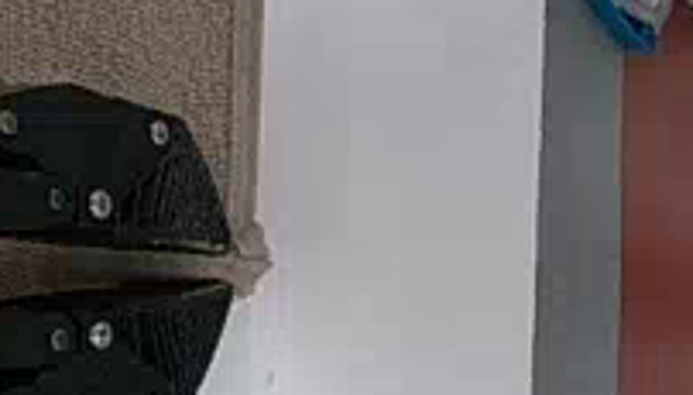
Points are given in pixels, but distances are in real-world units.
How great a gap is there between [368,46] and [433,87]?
0.132 ft

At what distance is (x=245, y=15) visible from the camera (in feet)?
0.87

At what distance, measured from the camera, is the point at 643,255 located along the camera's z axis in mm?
2085

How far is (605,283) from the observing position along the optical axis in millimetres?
1919

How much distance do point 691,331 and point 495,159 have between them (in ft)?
7.31

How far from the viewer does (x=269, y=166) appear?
0.28m

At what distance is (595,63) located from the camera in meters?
1.97

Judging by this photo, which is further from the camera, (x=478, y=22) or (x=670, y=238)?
(x=670, y=238)

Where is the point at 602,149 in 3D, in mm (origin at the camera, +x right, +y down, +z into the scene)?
(695, -134, 1960)

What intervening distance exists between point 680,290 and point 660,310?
0.17 meters

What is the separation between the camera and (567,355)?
1773 mm

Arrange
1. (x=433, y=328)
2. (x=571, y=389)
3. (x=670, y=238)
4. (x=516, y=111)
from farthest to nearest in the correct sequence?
(x=670, y=238) > (x=571, y=389) > (x=516, y=111) > (x=433, y=328)

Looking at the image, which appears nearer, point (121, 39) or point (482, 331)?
point (121, 39)

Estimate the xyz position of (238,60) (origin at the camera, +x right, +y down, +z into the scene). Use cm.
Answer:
(-3.4, -4.5, 26.1)

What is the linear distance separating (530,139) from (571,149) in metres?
1.54

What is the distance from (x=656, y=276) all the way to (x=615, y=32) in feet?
2.40

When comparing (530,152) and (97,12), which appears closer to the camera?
(97,12)

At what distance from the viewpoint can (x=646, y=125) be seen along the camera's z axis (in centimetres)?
214.9

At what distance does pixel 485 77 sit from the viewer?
1.201 feet

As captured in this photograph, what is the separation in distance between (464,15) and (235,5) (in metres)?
0.14

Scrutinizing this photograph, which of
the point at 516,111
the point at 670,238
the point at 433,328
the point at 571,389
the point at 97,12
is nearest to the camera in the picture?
the point at 97,12

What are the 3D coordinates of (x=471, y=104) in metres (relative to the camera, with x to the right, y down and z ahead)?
(0.061, -0.044, 0.358)

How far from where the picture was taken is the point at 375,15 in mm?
323
